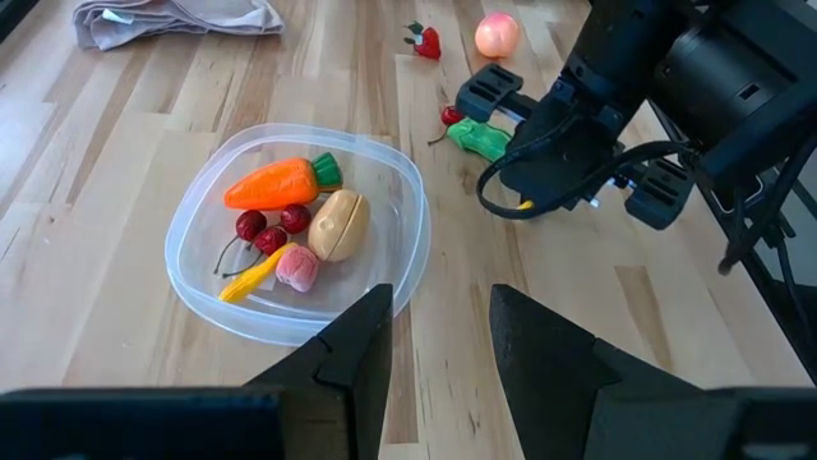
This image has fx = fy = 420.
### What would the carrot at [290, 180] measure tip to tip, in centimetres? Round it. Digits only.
9

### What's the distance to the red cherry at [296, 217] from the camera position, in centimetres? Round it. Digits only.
32

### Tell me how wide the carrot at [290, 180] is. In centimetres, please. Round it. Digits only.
4

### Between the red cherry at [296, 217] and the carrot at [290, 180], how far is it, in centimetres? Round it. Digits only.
3

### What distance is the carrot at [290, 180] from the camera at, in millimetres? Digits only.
319

